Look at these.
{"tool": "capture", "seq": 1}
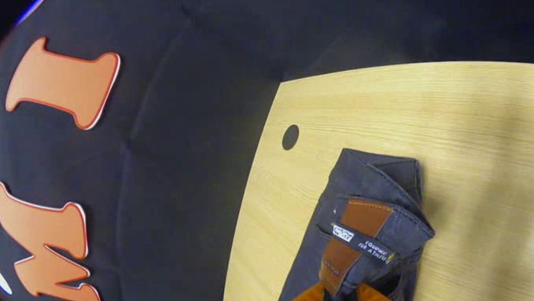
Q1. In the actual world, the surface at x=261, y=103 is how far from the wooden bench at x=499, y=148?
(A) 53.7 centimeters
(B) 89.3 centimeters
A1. A

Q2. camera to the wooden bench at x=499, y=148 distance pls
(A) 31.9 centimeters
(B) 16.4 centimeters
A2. B

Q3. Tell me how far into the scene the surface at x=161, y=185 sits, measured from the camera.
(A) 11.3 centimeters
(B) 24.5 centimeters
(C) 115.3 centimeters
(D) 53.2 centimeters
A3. D

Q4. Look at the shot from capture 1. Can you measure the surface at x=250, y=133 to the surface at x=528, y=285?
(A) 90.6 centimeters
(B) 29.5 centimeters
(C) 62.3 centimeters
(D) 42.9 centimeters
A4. C

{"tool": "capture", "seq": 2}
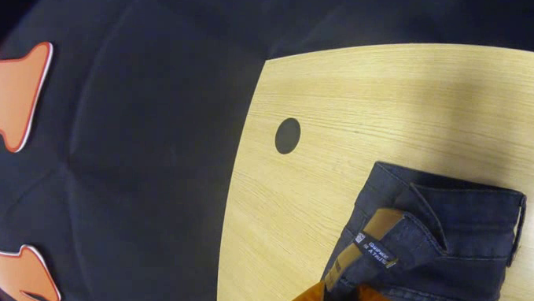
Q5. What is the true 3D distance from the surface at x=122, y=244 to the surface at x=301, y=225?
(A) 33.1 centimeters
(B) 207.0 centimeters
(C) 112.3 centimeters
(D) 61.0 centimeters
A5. A

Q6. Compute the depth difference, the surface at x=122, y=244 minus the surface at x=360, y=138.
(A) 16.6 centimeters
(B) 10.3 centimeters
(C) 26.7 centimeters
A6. B

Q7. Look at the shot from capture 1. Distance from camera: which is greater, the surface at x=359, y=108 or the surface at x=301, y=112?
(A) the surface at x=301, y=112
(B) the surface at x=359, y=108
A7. A

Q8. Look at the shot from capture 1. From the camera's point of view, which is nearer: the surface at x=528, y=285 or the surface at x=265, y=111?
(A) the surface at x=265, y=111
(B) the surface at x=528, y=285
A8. B

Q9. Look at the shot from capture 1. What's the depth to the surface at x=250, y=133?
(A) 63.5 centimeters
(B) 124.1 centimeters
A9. A

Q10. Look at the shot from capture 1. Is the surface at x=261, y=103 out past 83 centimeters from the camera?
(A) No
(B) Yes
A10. A

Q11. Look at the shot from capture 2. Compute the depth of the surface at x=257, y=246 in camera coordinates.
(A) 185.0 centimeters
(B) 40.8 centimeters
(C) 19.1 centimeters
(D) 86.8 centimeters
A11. B

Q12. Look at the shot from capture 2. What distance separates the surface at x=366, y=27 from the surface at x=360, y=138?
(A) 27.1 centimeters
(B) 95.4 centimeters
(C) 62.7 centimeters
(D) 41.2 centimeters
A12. D

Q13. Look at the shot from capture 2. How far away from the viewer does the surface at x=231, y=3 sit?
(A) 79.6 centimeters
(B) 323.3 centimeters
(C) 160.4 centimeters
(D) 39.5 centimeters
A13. D

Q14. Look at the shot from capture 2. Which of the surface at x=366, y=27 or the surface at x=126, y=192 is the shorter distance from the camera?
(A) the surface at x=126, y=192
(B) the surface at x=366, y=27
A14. A

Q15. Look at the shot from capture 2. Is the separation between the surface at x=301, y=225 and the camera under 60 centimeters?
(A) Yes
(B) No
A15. A

